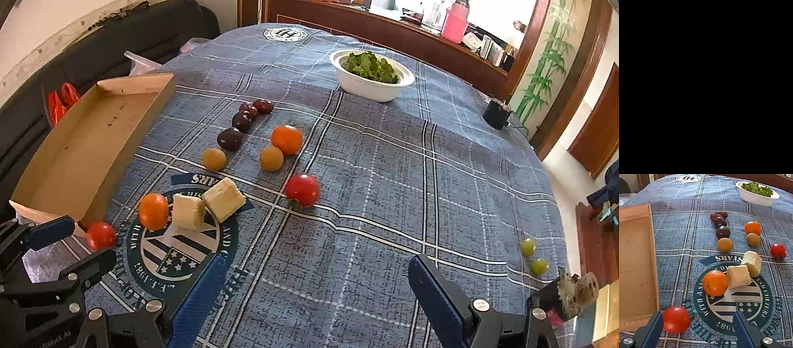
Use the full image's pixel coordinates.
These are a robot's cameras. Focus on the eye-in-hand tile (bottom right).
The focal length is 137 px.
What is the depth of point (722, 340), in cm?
14.9
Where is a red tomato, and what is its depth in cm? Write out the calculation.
Pixel: (676, 319)
Edge pixels: (676, 305), (677, 333)
Size in pixels = √((677 − 676)² + (333 − 305)²) = 28 px
Actual size ≈ 3.1 cm
Depth = focal length × actual size / size in pixels = 137 × 3.1 / 28 = 15.2 cm
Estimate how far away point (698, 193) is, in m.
0.414
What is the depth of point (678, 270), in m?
0.213
